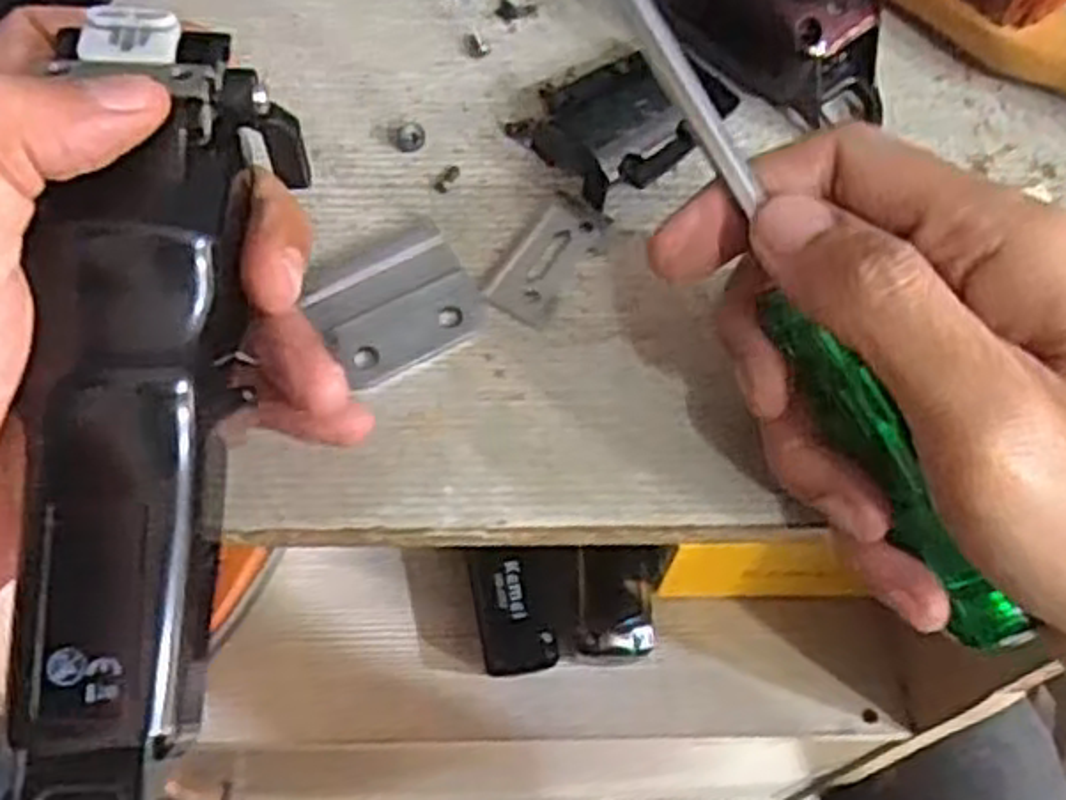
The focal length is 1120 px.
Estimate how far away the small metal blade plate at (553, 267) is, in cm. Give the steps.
Edge pixels: (585, 203), (504, 312)
Real size: about 3.6 cm
Size in the image = sqrt((585 - 504)^2 + (312 - 203)^2) = 136 px
Depth = focal length * real size / size in the image = 1120 * 3.6 / 136 = 29.6 cm
